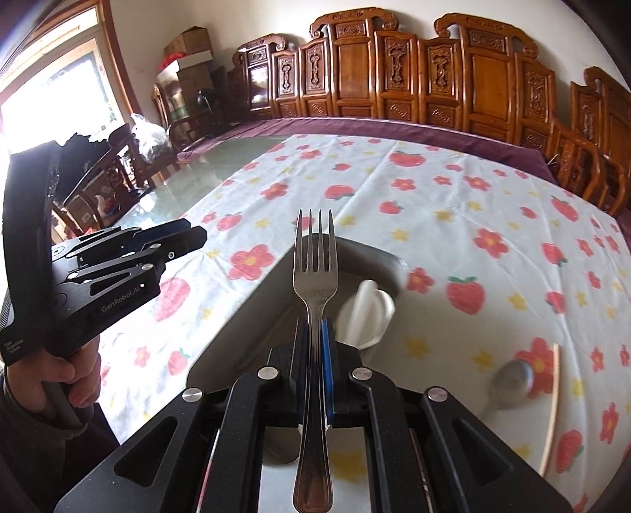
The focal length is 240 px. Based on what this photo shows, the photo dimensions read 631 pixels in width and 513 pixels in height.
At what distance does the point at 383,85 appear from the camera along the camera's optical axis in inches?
36.93

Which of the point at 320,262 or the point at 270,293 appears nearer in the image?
the point at 320,262

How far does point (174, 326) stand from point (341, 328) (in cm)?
21.9

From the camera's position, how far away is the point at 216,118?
4.748 ft

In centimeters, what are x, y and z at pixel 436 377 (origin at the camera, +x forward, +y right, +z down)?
(18.6, 11.2, 10.2)

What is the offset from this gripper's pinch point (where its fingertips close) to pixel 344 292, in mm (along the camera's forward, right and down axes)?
(136, 32, -8)

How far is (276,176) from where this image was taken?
497mm

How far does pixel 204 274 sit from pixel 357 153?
0.417m

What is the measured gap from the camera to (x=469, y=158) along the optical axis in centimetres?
43.8

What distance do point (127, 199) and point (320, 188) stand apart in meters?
1.073

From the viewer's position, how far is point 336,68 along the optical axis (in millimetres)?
1005

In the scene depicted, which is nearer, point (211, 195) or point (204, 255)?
point (204, 255)

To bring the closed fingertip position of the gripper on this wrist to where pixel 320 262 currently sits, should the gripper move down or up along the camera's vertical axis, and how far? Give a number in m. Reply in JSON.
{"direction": "up", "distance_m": 0.039}

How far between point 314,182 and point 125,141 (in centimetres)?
111.9

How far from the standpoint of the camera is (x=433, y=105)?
2.840ft

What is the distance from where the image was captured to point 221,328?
0.199 metres

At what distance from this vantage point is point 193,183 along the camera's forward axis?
596 mm

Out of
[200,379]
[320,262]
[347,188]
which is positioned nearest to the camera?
[320,262]

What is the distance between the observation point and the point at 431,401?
63 mm

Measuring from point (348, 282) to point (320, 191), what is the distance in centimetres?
21.4

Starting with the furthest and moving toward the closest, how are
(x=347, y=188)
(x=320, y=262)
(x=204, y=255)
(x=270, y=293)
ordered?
(x=347, y=188)
(x=204, y=255)
(x=270, y=293)
(x=320, y=262)

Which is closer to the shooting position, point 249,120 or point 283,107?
point 283,107

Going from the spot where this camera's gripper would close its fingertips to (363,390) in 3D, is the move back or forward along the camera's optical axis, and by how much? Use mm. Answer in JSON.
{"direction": "back", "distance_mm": 56}

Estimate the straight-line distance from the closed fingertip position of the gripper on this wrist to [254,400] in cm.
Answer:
6.7

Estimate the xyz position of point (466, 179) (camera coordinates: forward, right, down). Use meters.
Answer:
(0.382, 0.296, -0.168)

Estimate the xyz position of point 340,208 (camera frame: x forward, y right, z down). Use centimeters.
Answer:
(37.5, 4.2, -9.0)

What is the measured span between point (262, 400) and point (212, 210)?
0.462 meters
